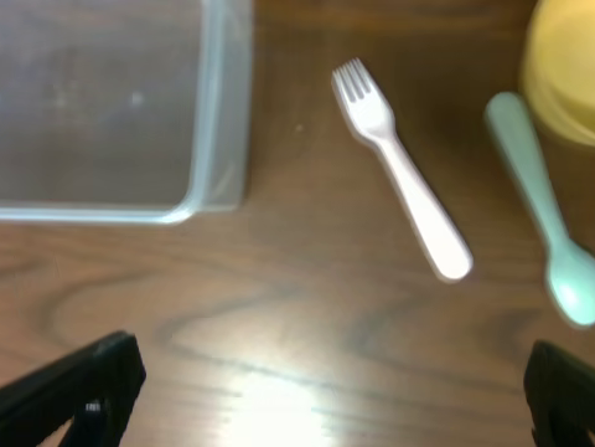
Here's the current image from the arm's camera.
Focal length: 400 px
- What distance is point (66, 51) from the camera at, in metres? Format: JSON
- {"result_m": 0.316}
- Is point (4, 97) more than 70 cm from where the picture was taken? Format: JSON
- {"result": false}
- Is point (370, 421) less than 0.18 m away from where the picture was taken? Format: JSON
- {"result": false}
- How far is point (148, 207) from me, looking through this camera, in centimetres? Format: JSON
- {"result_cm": 30.2}
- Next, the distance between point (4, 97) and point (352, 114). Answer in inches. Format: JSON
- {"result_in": 10.6}
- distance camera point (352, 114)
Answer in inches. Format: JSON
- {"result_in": 10.8}
